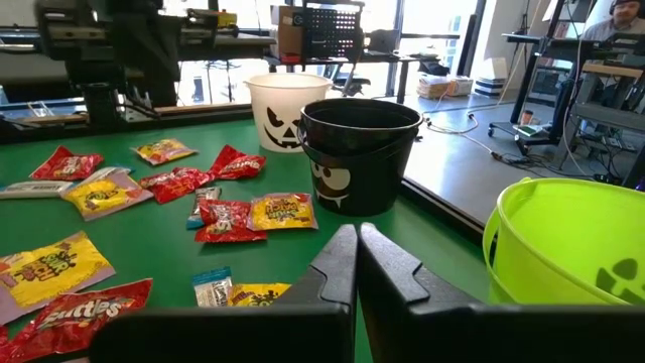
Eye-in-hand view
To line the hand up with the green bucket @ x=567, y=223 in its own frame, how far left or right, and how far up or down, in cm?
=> To center the green bucket @ x=567, y=223 on the tool axis, the gripper moves 17.7 centimetres right and 6.4 centimetres down.
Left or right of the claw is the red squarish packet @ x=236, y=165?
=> Hmm, left.
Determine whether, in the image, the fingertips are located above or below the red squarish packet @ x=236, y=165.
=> In the image, the fingertips are below the red squarish packet @ x=236, y=165.
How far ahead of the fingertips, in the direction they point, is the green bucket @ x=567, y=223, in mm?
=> 134 millimetres in the pointing direction.
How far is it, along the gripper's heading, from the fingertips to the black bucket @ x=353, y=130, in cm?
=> Something like 24.9 centimetres.
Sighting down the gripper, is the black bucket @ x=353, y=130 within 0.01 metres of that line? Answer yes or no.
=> no
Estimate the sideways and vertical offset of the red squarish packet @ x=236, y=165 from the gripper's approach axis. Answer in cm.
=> It's 14.9 centimetres left and 9.2 centimetres down in the gripper's frame.
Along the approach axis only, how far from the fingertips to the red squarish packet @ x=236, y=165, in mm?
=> That'd be 372 millimetres.
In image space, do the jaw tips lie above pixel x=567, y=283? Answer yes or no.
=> Yes.
